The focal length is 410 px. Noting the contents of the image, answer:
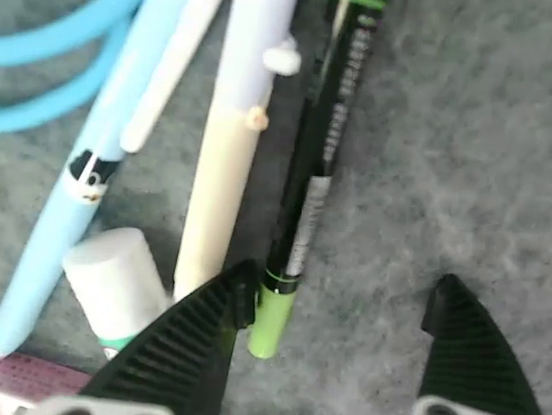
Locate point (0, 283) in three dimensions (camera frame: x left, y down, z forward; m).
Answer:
(0.090, 0.025, 0.138)

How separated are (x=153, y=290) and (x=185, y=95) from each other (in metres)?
0.054

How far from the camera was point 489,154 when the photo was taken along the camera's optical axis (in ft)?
0.350

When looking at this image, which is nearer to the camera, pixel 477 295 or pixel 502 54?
pixel 502 54

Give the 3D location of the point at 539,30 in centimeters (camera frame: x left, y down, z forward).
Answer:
(-6.1, -4.1, 9.5)

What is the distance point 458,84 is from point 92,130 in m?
0.091

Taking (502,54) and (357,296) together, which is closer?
(502,54)

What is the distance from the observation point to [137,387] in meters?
0.084

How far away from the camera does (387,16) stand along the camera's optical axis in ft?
0.315

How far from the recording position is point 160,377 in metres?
0.087

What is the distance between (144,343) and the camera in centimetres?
9.3

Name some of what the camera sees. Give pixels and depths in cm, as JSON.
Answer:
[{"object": "black pen", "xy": [331, 118], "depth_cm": 9.6}]

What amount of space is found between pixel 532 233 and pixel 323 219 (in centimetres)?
5.8

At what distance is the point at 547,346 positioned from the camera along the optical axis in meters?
0.126

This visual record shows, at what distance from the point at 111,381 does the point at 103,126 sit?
5.9 centimetres

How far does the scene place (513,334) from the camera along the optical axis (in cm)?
12.6

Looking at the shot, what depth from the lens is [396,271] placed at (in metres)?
0.122
